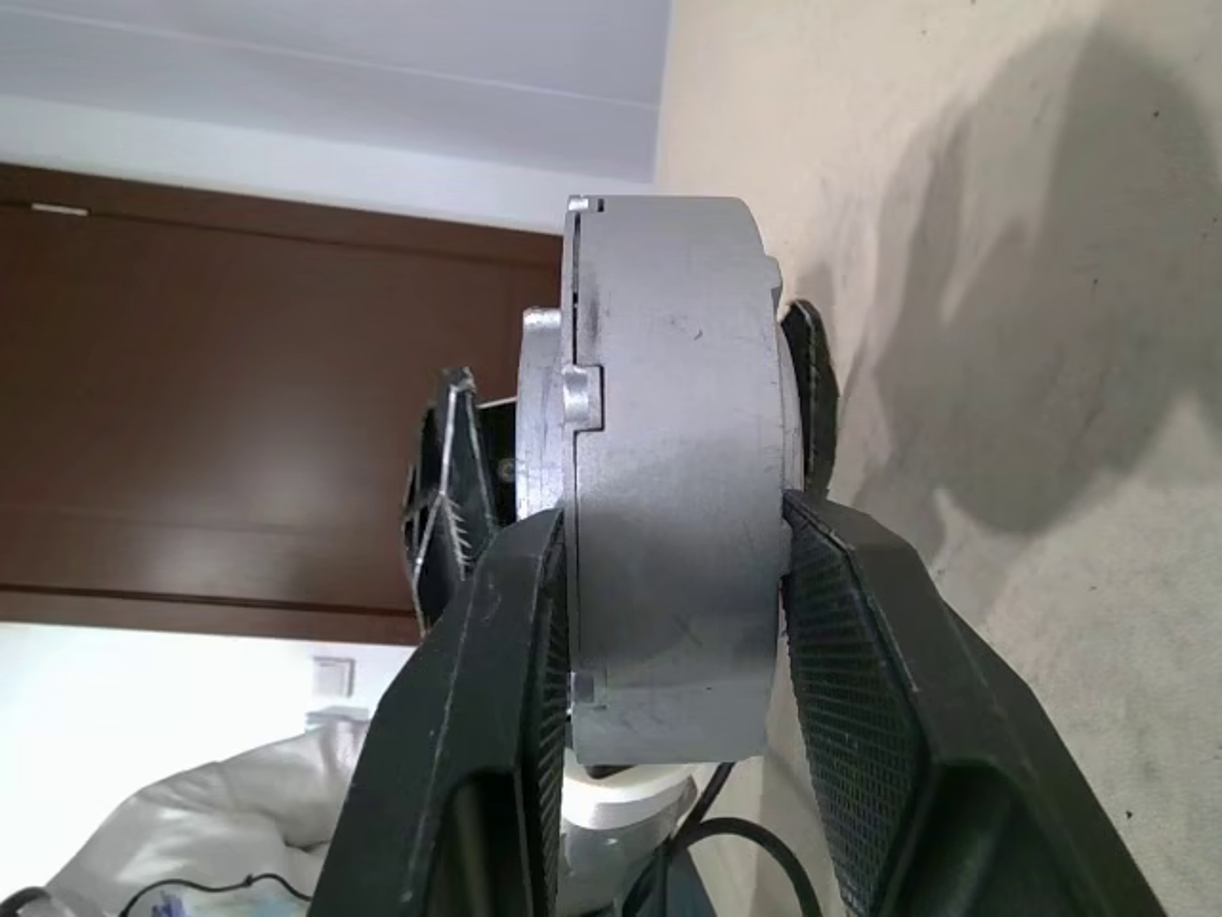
Determine the length of the thick grey drum. Measure in m.
Answer: 0.082 m
will need to grip the thick grey drum, how wide is it
Measure in m.
Answer: 0.040 m
